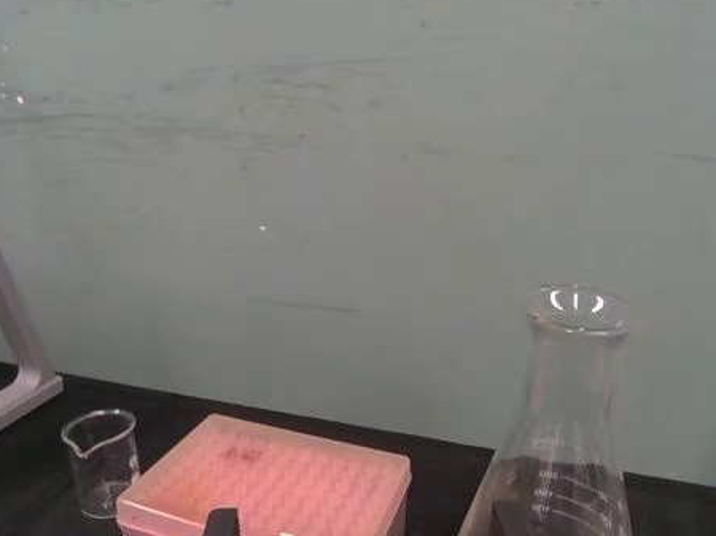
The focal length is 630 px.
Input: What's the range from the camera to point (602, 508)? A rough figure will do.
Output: The camera is 24 cm from point (602, 508).
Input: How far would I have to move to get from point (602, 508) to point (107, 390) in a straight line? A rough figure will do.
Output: About 37 cm, straight-line.
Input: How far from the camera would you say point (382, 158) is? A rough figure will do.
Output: 64 cm.
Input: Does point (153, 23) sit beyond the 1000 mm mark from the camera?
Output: no
